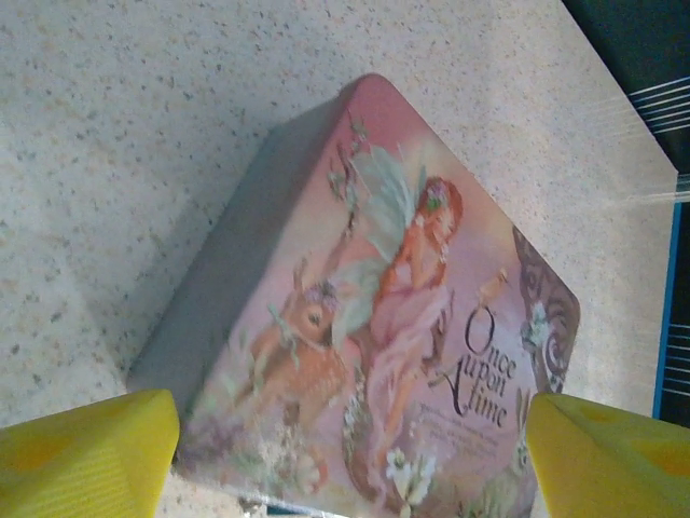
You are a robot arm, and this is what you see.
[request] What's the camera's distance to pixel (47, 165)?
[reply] ~18.2 cm
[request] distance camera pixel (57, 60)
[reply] ~18.4 cm
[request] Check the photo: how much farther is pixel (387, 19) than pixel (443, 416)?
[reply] ~9.2 cm
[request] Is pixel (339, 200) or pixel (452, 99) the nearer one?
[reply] pixel (339, 200)
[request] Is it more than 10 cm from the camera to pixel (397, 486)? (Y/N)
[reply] Y
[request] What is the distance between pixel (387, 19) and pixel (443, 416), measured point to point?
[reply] ~27.2 cm
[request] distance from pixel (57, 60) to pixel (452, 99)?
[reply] ~27.7 cm
